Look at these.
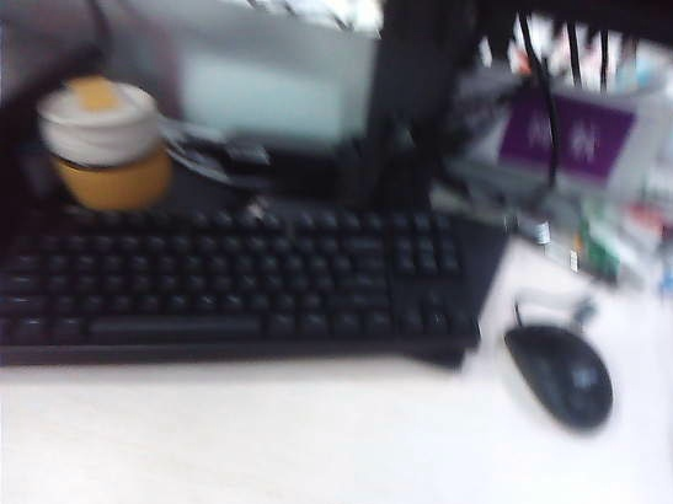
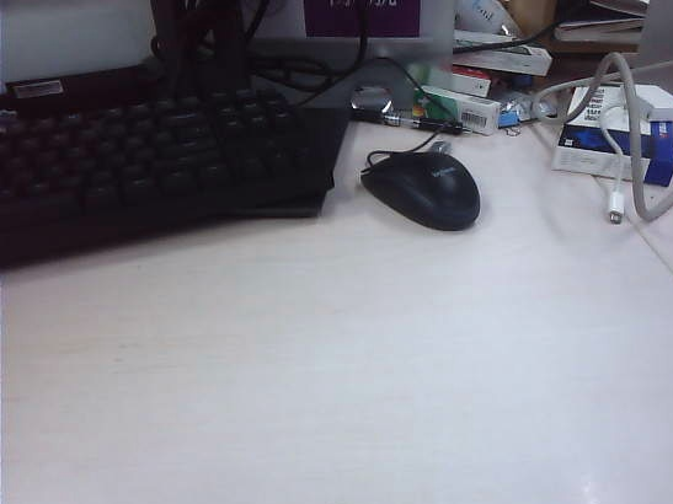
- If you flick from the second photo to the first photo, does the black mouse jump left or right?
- Right.
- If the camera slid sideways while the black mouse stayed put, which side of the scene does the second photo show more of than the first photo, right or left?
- Right.
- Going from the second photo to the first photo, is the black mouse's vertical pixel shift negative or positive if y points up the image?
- Negative.
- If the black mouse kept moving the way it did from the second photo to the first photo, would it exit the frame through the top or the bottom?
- The bottom.
